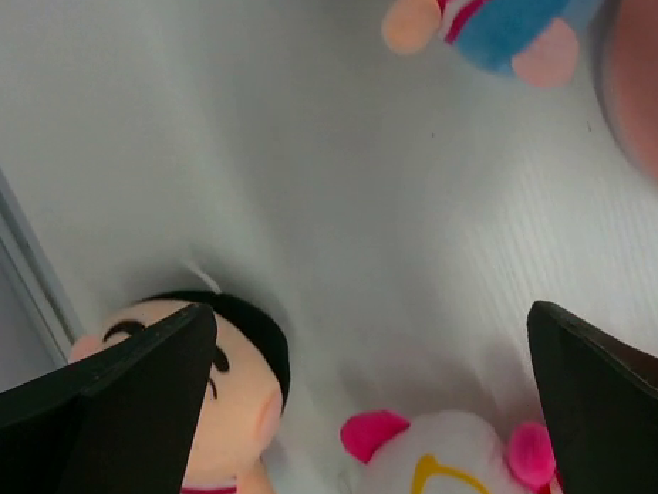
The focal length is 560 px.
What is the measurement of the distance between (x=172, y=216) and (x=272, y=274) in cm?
7.3

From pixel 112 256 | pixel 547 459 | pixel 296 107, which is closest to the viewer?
pixel 547 459

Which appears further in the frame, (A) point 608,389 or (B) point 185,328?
(B) point 185,328

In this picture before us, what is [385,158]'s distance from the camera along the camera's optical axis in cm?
32.2

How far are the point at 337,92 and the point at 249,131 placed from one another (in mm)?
58

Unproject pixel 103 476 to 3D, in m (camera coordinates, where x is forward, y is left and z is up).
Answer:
(0.092, 0.037, -0.037)

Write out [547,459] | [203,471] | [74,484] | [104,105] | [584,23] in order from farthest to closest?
[104,105] → [203,471] → [547,459] → [584,23] → [74,484]

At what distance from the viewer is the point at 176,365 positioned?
124mm

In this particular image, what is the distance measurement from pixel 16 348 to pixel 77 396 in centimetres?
39.1

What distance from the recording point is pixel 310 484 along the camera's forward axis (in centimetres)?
38.7

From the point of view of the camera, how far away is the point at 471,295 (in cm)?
33.1

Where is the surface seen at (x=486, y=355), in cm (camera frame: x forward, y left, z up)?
(33.8, -9.8, -6.7)

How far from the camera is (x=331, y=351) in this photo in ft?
1.176

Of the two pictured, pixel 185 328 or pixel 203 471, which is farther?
pixel 203 471

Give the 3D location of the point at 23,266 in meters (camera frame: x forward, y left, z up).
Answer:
(0.413, 0.220, -0.014)

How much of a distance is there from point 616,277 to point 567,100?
0.106 meters

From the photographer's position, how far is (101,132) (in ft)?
1.163

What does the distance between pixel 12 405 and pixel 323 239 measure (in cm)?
26.2

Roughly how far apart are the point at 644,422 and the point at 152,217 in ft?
1.067

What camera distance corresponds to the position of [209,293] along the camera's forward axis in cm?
34.6

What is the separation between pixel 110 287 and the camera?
38.0cm

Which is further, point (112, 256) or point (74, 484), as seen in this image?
point (112, 256)

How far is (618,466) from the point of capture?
3.57 inches
